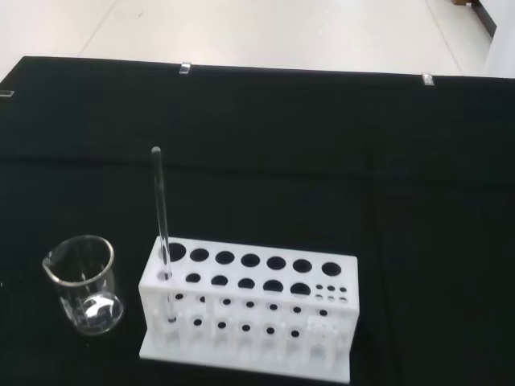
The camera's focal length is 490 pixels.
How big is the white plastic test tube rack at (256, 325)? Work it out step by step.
Real size ≈ 22.5 cm
Edges: (141, 296), (356, 320)
Apparent size = √((356 - 141)² + (320 - 296)²) = 216 px
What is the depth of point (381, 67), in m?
2.654
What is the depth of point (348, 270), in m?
0.530
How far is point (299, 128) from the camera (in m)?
0.882
